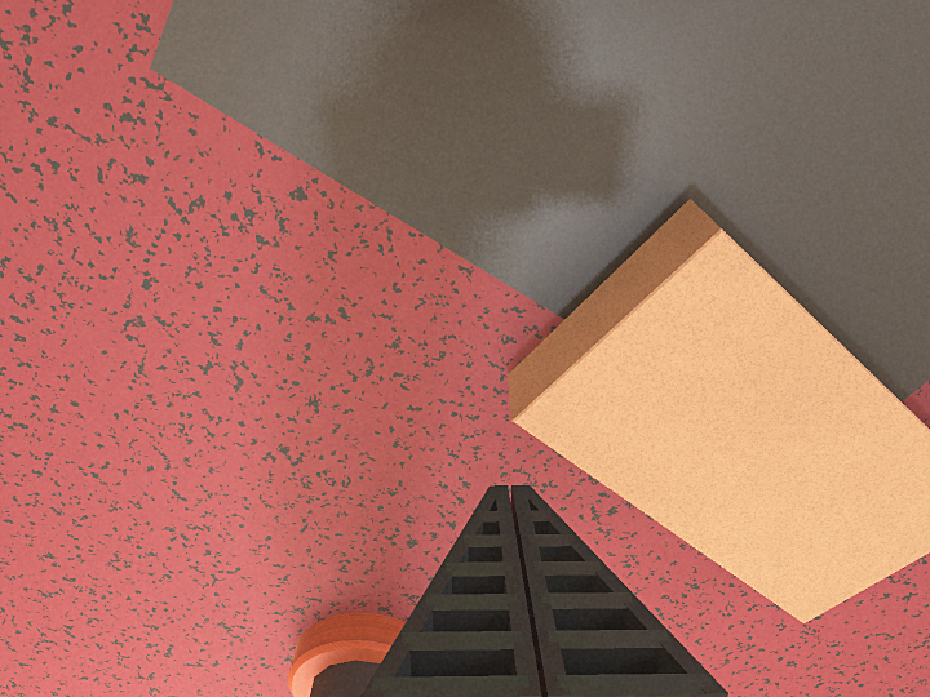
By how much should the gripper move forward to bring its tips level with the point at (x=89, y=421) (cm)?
14.8 cm

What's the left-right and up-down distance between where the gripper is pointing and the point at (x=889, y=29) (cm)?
13.4 cm to the right; 8.0 cm up

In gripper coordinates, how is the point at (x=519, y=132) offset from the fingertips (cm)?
1.3 cm to the right; 4.7 cm up; 14.1 cm forward

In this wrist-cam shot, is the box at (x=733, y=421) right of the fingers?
Yes

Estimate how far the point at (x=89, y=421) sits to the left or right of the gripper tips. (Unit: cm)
18.6 cm to the left

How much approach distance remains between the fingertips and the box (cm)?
10.4 cm

